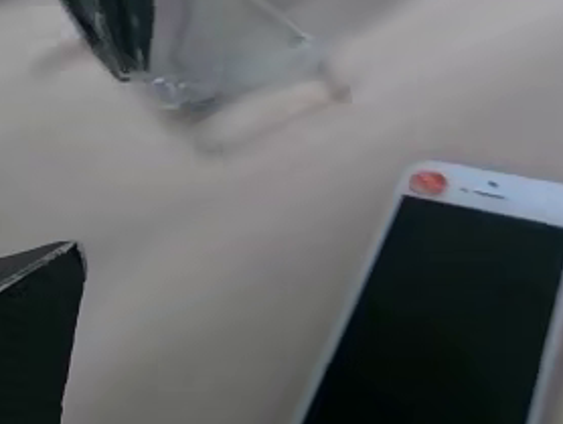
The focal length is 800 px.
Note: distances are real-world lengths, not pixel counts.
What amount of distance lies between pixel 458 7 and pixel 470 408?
6.62 inches

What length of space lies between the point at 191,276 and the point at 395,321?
6.1cm

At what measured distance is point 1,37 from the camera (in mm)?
329

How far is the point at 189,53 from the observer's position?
302mm

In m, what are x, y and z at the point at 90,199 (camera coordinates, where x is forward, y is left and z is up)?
(0.256, 0.061, 0.004)

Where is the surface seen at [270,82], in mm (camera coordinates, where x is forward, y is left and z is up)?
(283, 4, 46)

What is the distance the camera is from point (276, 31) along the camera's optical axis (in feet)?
0.996

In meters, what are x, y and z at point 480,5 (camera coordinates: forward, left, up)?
(0.297, -0.074, 0.077)

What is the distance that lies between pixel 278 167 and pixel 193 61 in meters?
0.069

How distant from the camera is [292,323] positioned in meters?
0.212

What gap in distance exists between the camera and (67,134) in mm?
280

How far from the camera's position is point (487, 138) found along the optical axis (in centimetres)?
24.9

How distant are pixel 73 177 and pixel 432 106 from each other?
121mm

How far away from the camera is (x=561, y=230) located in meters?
0.215

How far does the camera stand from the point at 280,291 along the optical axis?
221 mm

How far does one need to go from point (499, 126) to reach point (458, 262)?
59mm

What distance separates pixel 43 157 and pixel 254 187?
0.078m

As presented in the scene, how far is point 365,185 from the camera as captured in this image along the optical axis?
0.798 ft
